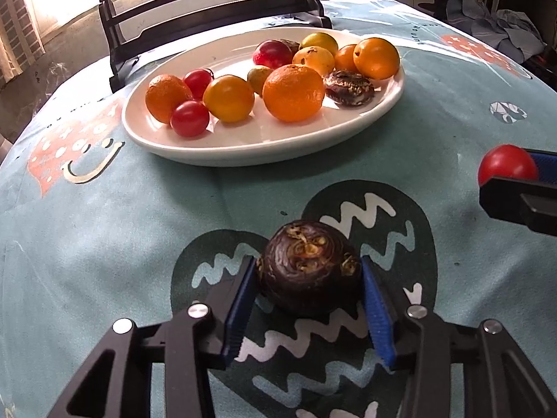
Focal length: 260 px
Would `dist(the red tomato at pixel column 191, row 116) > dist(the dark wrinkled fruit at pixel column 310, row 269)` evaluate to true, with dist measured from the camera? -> yes
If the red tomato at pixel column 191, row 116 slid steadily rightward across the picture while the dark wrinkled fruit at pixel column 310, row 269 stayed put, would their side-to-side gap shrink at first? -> yes
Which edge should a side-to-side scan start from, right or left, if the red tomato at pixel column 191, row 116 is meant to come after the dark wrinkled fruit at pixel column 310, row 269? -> right
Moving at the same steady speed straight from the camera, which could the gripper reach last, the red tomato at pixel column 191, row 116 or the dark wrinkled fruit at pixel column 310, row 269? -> the red tomato
